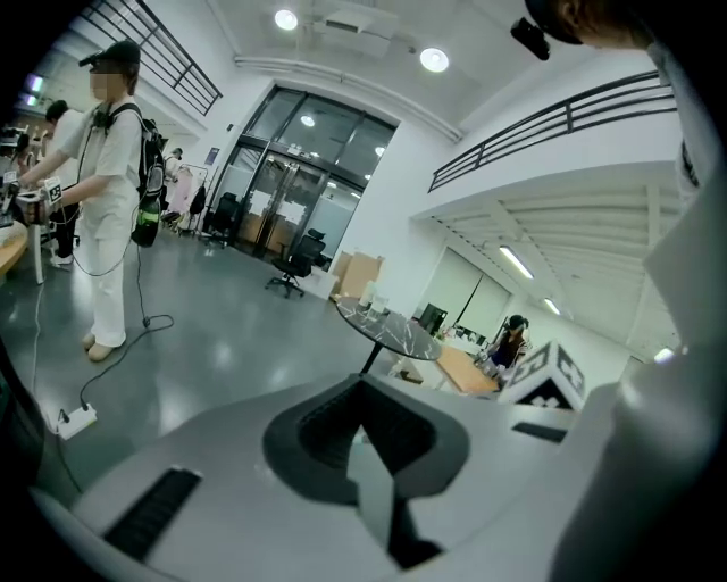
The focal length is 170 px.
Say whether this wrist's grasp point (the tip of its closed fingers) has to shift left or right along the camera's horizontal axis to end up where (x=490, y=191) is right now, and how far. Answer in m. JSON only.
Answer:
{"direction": "right", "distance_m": 1.374}

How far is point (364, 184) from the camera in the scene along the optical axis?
11.306ft

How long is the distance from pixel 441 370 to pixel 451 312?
3452 mm

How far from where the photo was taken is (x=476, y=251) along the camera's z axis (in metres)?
4.019

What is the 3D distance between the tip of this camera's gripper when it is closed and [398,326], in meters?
1.050

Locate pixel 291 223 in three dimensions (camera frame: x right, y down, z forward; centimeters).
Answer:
(-162.7, -152.5, 354.1)

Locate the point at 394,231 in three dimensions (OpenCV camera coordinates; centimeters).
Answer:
(69.4, -134.1, 368.9)

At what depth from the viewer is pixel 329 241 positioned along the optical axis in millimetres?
3847

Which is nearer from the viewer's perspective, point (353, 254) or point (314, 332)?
point (314, 332)

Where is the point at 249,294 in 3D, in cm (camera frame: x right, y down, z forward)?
(-150.0, 5.1, 200.7)

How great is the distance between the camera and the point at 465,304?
4.430m

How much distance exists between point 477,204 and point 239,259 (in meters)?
4.111

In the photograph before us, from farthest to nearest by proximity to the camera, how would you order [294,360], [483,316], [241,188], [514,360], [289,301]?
[483,316], [241,188], [289,301], [514,360], [294,360]

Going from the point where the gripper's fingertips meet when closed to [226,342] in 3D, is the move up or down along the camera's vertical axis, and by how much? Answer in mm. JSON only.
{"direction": "down", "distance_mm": 367}

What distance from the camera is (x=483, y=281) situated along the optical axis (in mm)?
4315

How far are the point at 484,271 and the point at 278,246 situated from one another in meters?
5.356

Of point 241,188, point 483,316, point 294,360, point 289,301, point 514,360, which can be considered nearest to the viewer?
point 294,360

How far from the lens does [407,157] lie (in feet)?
10.610

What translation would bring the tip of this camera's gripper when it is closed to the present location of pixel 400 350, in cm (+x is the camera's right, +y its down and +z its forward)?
(16.7, 23.2, 67.4)

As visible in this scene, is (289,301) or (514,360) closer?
(514,360)

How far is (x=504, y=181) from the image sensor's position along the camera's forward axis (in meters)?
1.246

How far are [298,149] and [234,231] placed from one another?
7.522ft

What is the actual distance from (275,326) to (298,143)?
3947 mm

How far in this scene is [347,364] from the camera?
1.682m

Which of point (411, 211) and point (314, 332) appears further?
point (411, 211)

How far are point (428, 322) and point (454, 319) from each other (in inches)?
43.87

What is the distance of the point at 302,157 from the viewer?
3032mm
